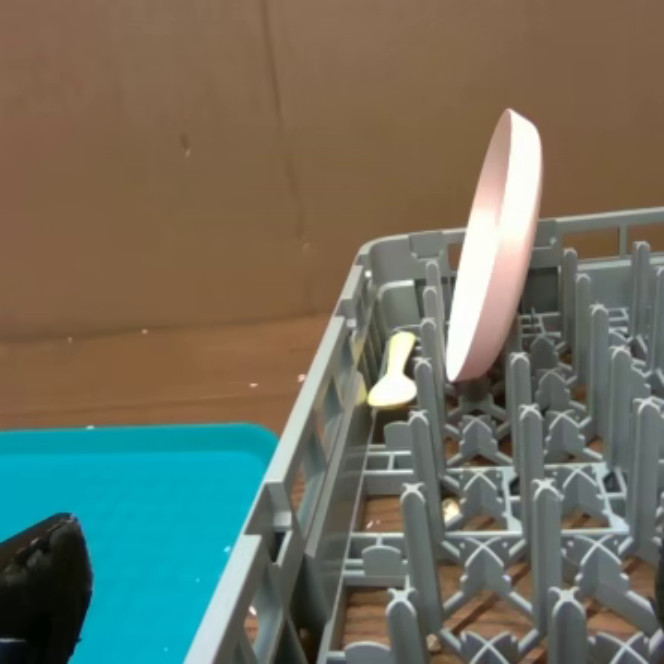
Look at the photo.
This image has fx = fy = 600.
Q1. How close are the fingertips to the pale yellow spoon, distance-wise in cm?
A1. 30.7cm

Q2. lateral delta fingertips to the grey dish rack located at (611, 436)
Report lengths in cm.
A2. right by 13.5cm

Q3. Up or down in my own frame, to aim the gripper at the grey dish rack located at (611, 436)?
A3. down

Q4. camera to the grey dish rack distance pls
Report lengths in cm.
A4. 33.9cm

